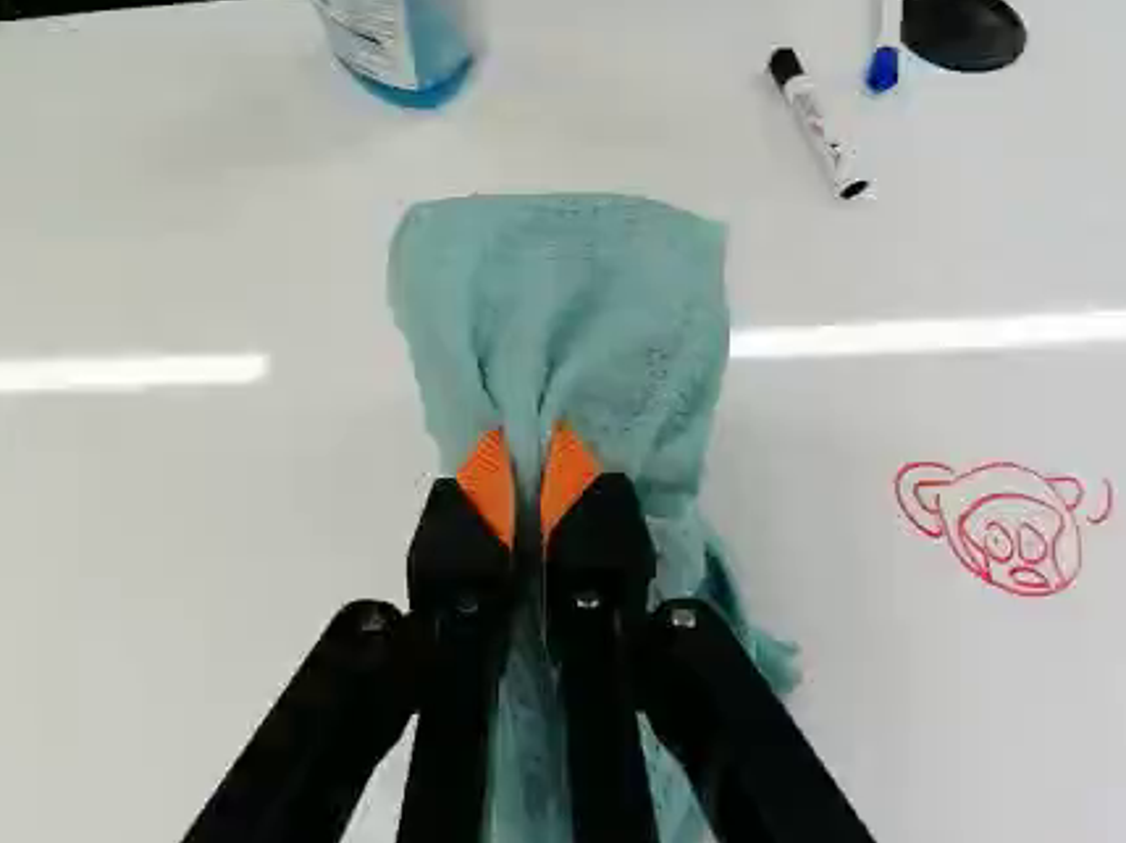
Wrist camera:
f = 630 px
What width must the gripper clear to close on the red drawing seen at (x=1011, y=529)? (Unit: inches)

Maybe 3.5 inches.

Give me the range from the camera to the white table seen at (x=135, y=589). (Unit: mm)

I'd say 314 millimeters.

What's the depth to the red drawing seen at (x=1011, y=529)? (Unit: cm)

The red drawing seen at (x=1011, y=529) sits about 30.6 centimeters away.

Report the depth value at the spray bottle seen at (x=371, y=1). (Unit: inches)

It's roughly 14.2 inches from the lens.

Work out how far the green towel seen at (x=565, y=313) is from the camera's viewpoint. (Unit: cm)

I'd estimate 15.5 centimeters.

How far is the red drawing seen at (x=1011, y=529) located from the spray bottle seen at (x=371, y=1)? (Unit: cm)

44.4 centimeters or so.

